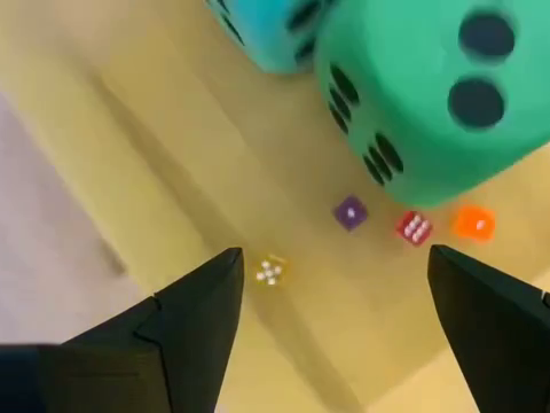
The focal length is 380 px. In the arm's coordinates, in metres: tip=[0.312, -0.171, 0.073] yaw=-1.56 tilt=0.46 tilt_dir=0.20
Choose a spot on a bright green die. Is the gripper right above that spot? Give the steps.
Bright green die: pixel (461, 79)
Spot straight below the gripper: (346, 258)
Gap right in the picture: about 0.034 m
Gap up in the picture: about 0.056 m
Picture right, in the arm's axes = (cos(yaw), sin(yaw)) = (cos(-1.56), sin(-1.56)) = (0.011, -1.000)
Picture up, in the arm's axes = (-sin(yaw), cos(yaw)) = (1.000, 0.011)
Move = gap right * picture right + gap up * picture up = 0.034 * (0.011, -1.000) + 0.056 * (1.000, 0.011) = (0.056, -0.033) m
Target = tip + move = (0.312, -0.171) + (0.056, -0.033) = (0.368, -0.204) m
Length of the move = sqrt(0.056^2 + (-0.033)^2) = 0.065 m
Lined up (within 0.02 m)? 0.065 >= 0.02, so no
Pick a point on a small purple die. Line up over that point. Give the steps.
Small purple die: pixel (351, 212)
Spot straight below the gripper: (346, 258)
Gap right in the picture: about 0.002 m
Gap up in the picture: about 0.023 m
Picture right, in the arm's axes = (cos(yaw), sin(yaw)) = (cos(-1.56), sin(-1.56)) = (0.011, -1.000)
Picture up, in the arm's axes = (-sin(yaw), cos(yaw)) = (1.000, 0.011)
Move = gap right * picture right + gap up * picture up = 0.002 * (0.011, -1.000) + 0.023 * (1.000, 0.011) = (0.023, -0.002) m
Target = tip + move = (0.312, -0.171) + (0.023, -0.002) = (0.335, -0.173) m
Length of the move = sqrt(0.023^2 + (-0.002)^2) = 0.023 m
Lined up before the move (within 0.02 m)? 0.023 >= 0.02, so no
